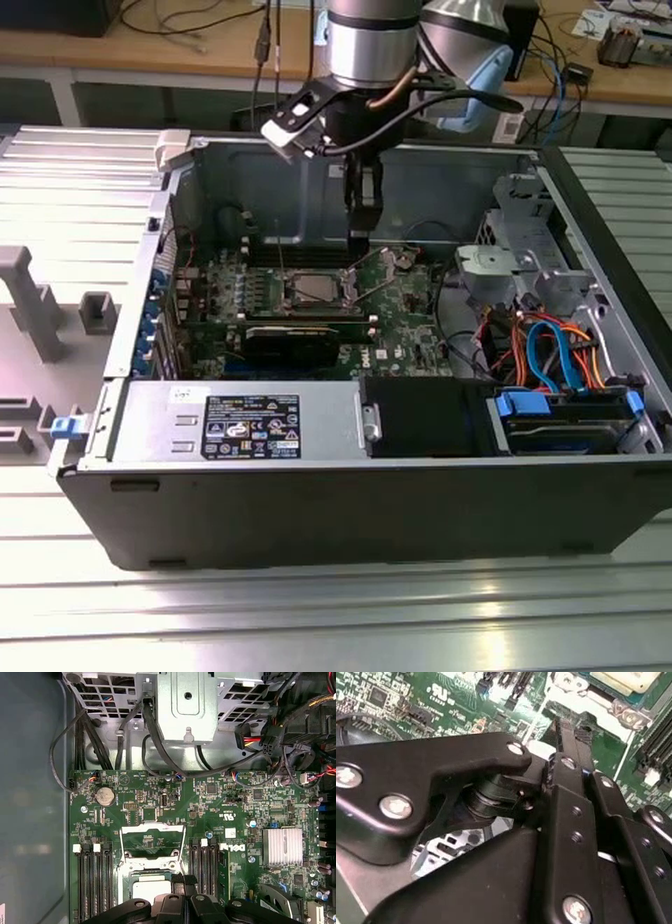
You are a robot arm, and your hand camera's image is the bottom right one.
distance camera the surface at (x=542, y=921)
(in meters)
0.063 meters.
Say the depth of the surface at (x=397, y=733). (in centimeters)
26.4 centimeters.
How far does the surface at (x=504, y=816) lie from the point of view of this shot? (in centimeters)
11.5 centimeters.
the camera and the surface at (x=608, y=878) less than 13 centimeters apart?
Yes.
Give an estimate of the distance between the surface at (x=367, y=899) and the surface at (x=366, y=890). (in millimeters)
2 millimeters.
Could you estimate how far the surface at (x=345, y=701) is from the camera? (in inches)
10.1 inches.
